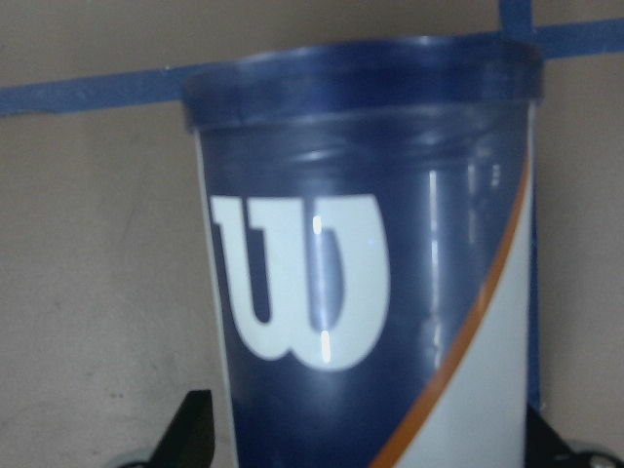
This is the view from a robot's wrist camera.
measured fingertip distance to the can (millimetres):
110
